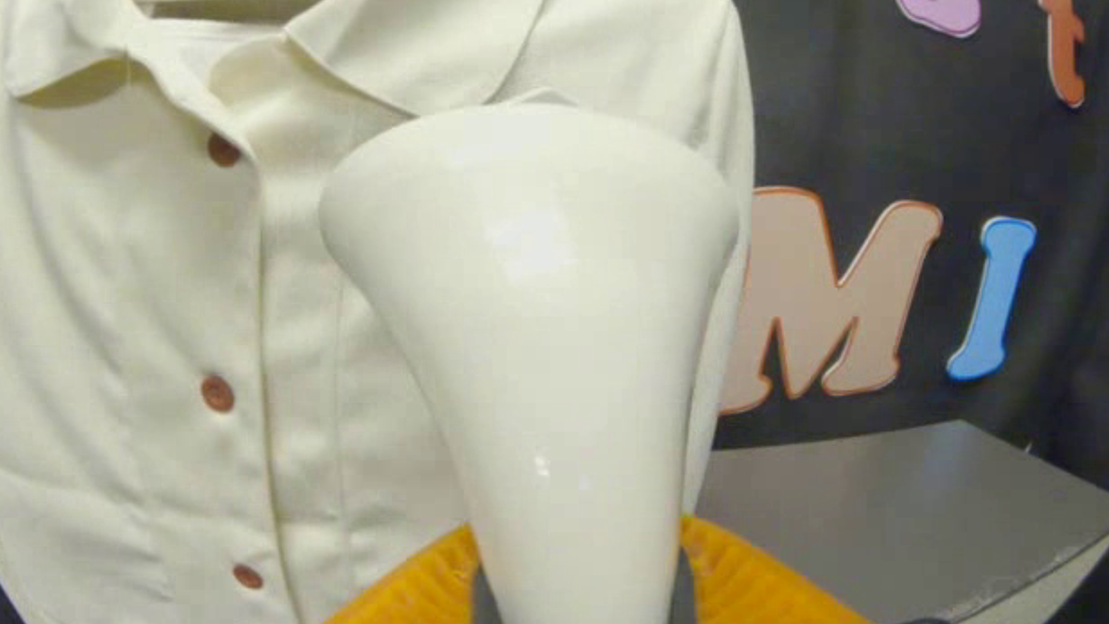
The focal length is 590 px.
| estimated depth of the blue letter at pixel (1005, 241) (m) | 0.77 |
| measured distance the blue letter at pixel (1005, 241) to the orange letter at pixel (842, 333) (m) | 0.37 |
